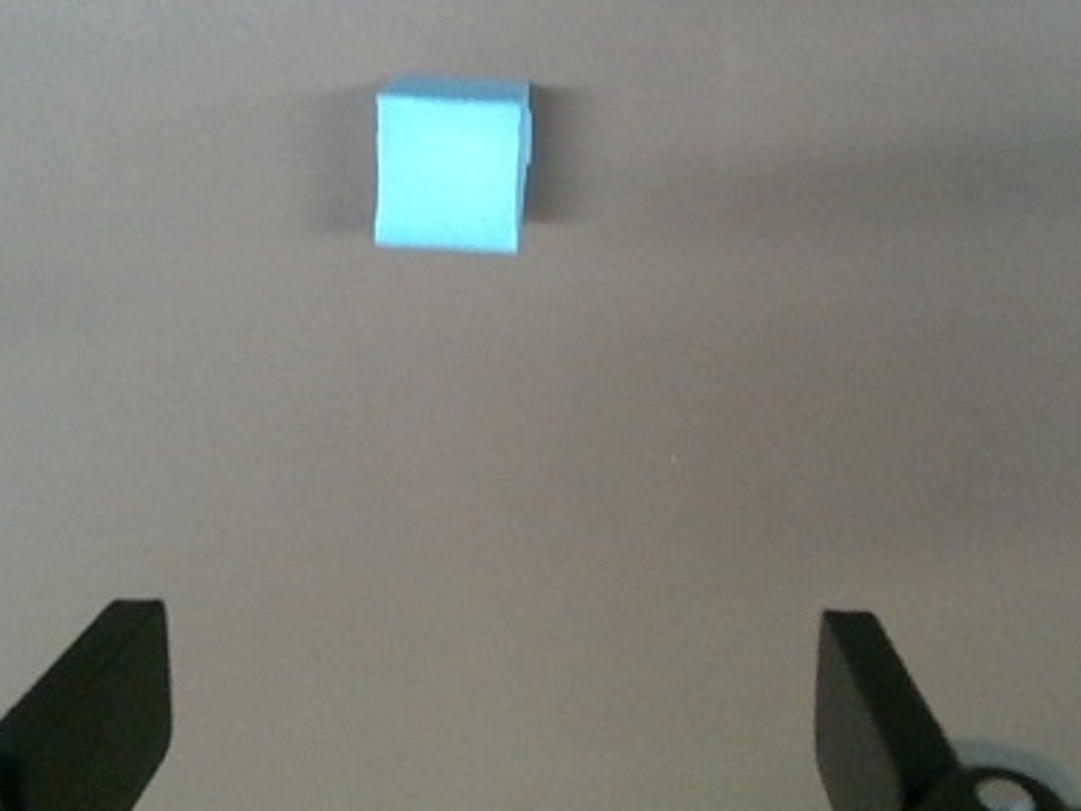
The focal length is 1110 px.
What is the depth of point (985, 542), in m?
0.554
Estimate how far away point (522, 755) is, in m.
0.594
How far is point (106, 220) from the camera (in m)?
0.508
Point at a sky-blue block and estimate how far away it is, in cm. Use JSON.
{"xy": [450, 132], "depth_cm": 43.8}
